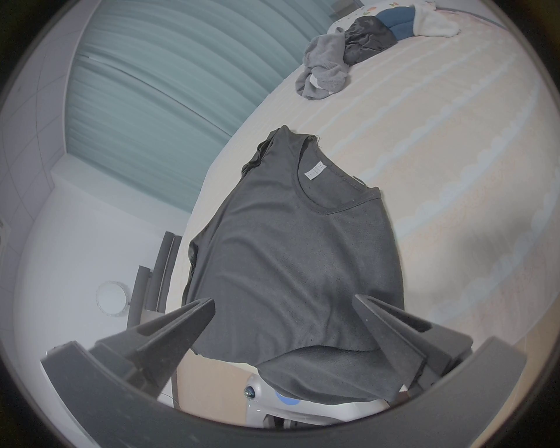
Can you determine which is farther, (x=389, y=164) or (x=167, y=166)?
(x=167, y=166)

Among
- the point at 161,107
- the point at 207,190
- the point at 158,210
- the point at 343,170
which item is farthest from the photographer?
the point at 158,210

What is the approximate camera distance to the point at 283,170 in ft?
0.899

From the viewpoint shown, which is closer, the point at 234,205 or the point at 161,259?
the point at 234,205

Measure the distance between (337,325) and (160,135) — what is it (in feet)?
6.899

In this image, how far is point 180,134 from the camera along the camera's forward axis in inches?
51.32

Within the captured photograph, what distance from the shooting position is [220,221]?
42.1 centimetres

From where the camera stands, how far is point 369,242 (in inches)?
4.80

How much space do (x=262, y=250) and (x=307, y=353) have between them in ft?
0.493

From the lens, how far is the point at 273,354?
0.462ft

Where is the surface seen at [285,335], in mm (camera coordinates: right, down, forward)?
(7, 122, 143)

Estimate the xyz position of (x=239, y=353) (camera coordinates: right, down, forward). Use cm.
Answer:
(-6.1, 19.4, 18.0)

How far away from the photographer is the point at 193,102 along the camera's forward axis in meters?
1.070

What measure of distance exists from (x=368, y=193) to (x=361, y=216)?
2.6 centimetres

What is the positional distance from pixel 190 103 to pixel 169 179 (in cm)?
112.2

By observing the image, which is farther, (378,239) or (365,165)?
(365,165)

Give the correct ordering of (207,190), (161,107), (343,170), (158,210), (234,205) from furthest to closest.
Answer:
(158,210) → (161,107) → (207,190) → (234,205) → (343,170)

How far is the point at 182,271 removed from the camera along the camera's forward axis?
60.5 centimetres

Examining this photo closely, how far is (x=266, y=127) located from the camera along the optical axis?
496 mm

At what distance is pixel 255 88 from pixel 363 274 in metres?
1.589

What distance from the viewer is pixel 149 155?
4.674 feet

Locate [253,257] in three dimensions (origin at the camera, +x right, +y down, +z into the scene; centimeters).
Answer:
(-4.2, 5.5, 23.9)

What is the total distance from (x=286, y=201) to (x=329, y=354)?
0.201 meters
